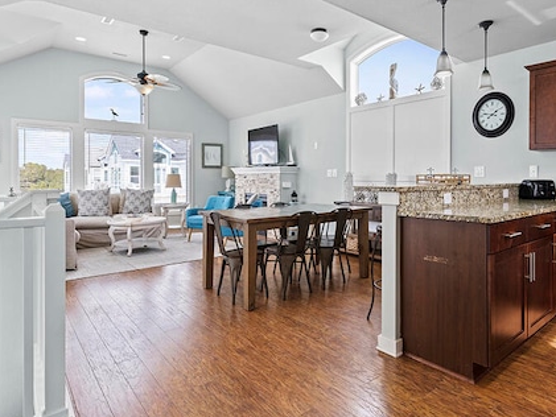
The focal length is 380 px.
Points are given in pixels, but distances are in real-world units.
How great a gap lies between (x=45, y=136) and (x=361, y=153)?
583cm

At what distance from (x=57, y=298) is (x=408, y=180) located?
14.2ft

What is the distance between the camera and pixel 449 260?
209 cm

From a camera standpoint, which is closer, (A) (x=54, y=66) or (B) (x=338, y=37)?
(B) (x=338, y=37)

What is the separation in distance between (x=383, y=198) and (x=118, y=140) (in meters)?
7.08

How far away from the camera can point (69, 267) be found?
482 centimetres

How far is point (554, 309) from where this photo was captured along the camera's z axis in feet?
8.85

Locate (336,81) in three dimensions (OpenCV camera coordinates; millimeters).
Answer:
(950, -2065, 5897)

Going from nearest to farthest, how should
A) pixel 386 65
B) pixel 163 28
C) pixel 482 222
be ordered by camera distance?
pixel 482 222 → pixel 163 28 → pixel 386 65

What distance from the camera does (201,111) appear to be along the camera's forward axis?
8.98 m

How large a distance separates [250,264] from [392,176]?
265 cm

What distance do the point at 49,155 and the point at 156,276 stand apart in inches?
175

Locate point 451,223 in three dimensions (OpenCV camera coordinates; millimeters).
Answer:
(990, 83, 2067)

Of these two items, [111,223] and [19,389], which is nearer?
[19,389]

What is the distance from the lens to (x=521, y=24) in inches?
119

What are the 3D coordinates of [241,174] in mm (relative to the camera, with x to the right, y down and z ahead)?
(-776, -755, 8263)

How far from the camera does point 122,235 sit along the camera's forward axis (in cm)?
641

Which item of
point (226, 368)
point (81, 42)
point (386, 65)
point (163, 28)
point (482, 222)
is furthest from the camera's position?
point (81, 42)

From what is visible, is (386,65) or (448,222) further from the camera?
(386,65)

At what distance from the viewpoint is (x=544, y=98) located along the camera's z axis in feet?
10.7

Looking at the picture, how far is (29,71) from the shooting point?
705 centimetres

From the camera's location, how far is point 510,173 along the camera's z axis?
378 cm

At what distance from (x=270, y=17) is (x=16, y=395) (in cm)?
362
